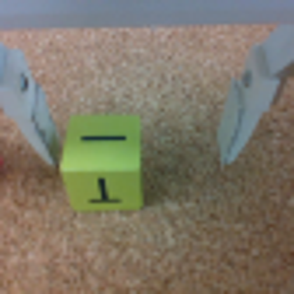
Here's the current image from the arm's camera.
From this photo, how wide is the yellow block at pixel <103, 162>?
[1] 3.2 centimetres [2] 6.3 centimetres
1
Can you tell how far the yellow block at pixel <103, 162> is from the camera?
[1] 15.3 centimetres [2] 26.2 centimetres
1
